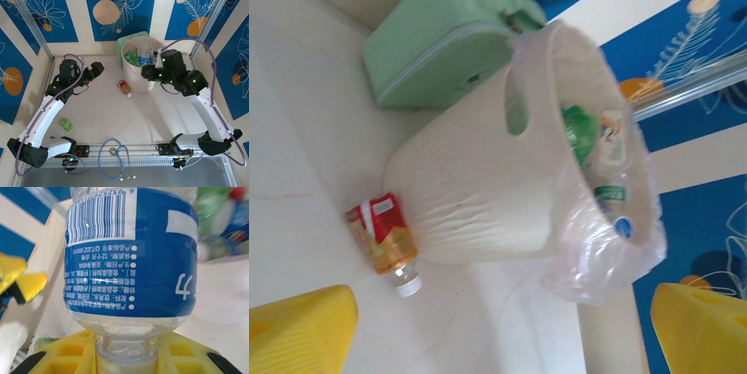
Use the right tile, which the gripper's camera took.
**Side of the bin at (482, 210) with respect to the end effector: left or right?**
Left.

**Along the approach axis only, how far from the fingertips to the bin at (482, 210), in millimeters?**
Approx. 208 mm.

